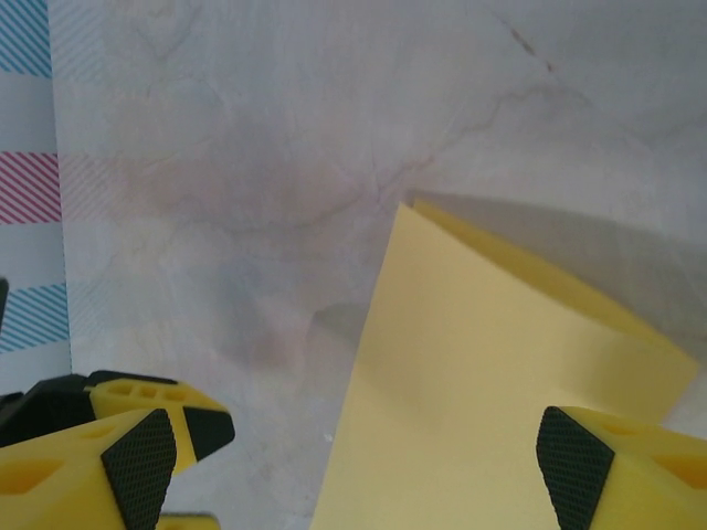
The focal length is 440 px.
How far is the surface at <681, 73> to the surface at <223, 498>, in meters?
0.326 m
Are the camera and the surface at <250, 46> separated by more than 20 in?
Nope
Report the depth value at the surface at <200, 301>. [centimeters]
28.0 cm
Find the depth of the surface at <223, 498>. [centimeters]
29.5 cm
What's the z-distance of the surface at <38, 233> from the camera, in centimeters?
55.0 cm
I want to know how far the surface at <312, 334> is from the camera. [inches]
8.0 in
